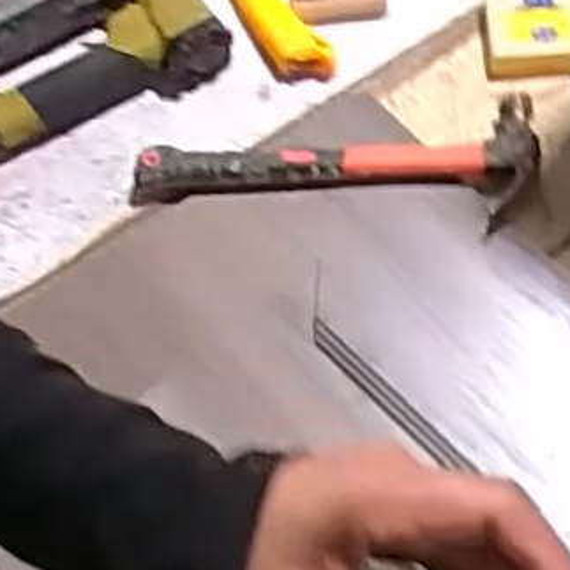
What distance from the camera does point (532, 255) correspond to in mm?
675

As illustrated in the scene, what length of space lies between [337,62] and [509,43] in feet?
0.416

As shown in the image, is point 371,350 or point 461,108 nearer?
point 371,350

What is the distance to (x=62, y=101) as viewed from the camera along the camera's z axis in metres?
0.771

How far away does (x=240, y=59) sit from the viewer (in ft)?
2.582

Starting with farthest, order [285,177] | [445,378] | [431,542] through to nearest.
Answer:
[285,177], [445,378], [431,542]

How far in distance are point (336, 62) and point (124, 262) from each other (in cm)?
21.1

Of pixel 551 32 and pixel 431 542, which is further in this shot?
pixel 551 32

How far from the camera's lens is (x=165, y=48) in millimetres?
756

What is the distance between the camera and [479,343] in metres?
0.651

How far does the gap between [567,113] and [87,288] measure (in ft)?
1.121

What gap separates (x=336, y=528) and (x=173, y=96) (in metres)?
0.498

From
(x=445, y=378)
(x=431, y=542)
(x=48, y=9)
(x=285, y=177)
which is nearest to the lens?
(x=431, y=542)

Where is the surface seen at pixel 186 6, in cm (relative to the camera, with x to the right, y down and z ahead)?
(-6.7, -19.2, 76.6)

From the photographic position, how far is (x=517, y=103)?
0.717 metres

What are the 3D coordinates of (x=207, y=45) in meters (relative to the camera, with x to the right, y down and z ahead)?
(-0.052, -0.164, 0.761)

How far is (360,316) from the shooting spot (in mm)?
659

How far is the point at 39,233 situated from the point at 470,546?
0.473 meters

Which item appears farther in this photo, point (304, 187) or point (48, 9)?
point (48, 9)

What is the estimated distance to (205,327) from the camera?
26.92 inches

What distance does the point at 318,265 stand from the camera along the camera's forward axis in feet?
2.220

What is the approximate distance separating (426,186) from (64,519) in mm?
404

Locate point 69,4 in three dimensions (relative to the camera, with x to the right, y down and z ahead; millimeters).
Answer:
(-152, -199, 798)
